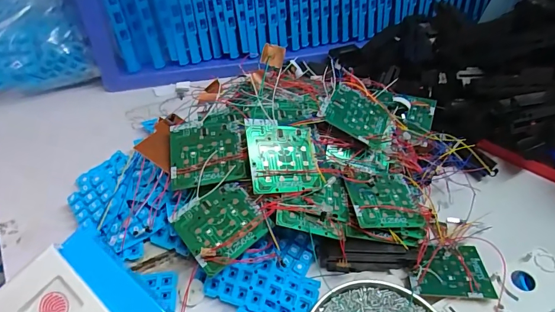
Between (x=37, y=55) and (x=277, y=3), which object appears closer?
(x=37, y=55)

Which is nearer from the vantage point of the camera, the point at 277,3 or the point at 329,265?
the point at 329,265

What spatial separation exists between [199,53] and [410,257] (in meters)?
0.42

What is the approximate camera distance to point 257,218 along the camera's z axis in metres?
0.35

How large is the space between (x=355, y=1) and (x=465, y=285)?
45.4cm

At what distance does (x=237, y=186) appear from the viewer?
1.217ft

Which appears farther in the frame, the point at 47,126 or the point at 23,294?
the point at 47,126

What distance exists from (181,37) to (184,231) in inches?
12.59

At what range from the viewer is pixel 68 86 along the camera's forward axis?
0.55m

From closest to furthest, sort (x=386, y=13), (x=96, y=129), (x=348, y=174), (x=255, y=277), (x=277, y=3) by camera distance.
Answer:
(x=255, y=277) → (x=348, y=174) → (x=96, y=129) → (x=277, y=3) → (x=386, y=13)

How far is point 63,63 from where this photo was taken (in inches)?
20.62

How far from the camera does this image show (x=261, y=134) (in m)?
0.37

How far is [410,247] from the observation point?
1.219 ft

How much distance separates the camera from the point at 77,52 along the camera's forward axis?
529 millimetres

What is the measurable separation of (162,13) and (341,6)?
11.04 inches

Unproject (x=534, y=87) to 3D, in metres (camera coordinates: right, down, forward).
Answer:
(0.334, -0.089, 0.495)

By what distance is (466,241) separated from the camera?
16.40 inches

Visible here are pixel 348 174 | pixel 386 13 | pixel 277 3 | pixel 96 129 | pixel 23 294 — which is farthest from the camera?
pixel 386 13

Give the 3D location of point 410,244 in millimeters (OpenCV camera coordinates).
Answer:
(131, 87, 377)

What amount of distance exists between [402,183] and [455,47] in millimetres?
273

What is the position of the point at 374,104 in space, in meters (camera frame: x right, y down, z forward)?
(0.113, -0.060, 0.446)

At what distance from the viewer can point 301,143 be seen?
38.6 centimetres

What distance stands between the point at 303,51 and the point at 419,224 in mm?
368
